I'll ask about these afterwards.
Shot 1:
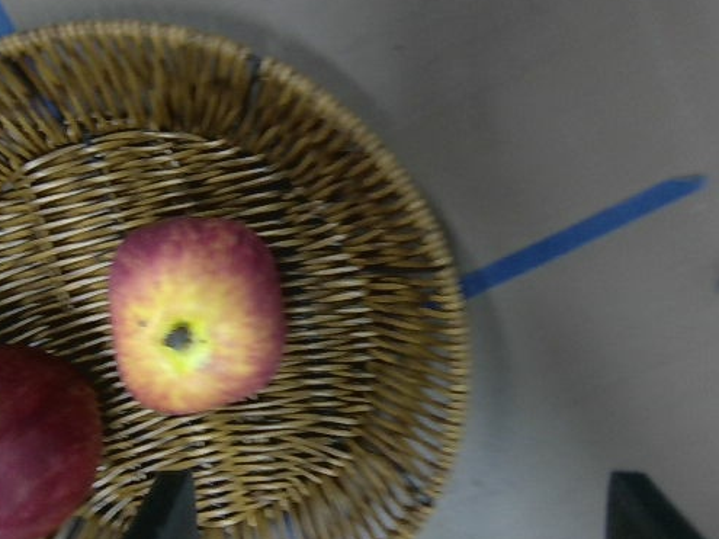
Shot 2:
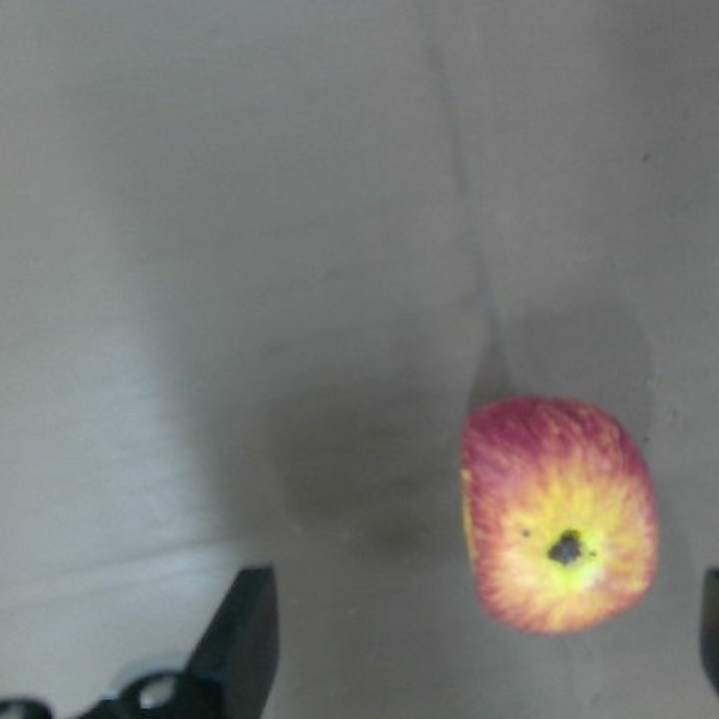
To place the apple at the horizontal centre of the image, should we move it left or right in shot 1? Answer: right
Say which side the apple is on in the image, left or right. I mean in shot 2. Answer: right
